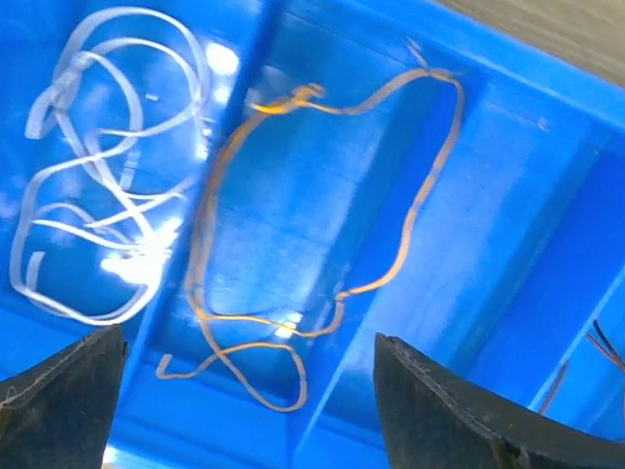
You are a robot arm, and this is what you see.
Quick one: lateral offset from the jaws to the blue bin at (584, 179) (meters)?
My estimate is 0.154 m to the right.
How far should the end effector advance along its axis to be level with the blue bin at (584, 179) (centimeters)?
Estimated 11.1 cm.
